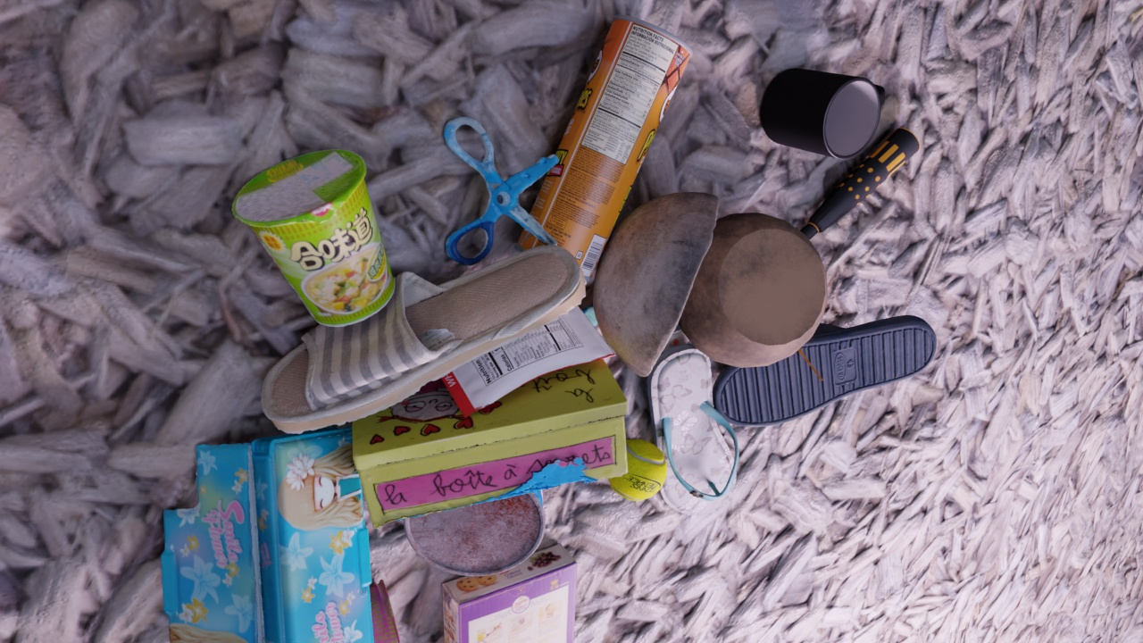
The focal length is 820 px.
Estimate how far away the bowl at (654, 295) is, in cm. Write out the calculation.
Opposite edges: (708, 194), (634, 373)
Real size across the line of sight ≈ 17.9 cm
Size in pixels = √((708 - 634)² + (373 - 194)²) = 194 px
Distance from the camera = focal length · real size / size in pixels = 820 · 17.9 / 194 = 75.7 cm
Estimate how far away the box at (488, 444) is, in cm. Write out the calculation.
Opposite edges: (353, 463), (627, 404)
Real size across the line of sight ≈ 23.9 cm
Size in pixels = √((627 - 353)² + (463 - 404)²) = 280 px
Distance from the camera = focal length · real size / size in pixels = 820 · 23.9 / 280 = 70.0 cm
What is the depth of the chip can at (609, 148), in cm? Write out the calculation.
Opposite edges: (656, 28), (559, 246)
Real size across the line of sight ≈ 20.9 cm
Size in pixels = √((656 - 559)² + (246 - 28)²) = 239 px
Distance from the camera = focal length · real size / size in pixels = 820 · 20.9 / 239 = 71.7 cm
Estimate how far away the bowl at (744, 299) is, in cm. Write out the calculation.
Opposite edges: (751, 213), (751, 367)
Real size across the line of sight ≈ 15.7 cm
Size in pixels = 367 - 213 = 154 px
Distance from the camera = focal length · real size / size in pixels = 820 · 15.7 / 154 = 83.6 cm
